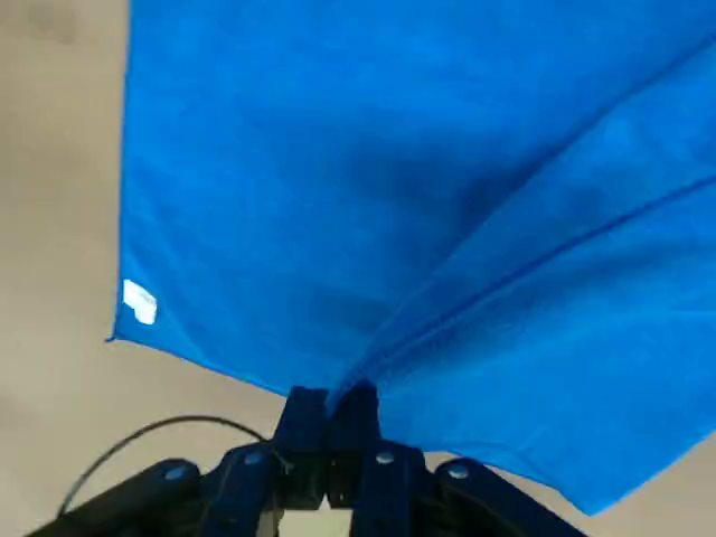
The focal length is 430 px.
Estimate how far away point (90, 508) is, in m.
0.086
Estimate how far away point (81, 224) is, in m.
0.319
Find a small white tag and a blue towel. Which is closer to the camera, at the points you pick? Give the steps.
Small white tag: pixel (135, 295), depth ≈ 33.5 cm
Blue towel: pixel (443, 201), depth ≈ 26.6 cm
Depths: 26.6 < 33.5
Closer to the camera: blue towel
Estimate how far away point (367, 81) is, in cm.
24.4
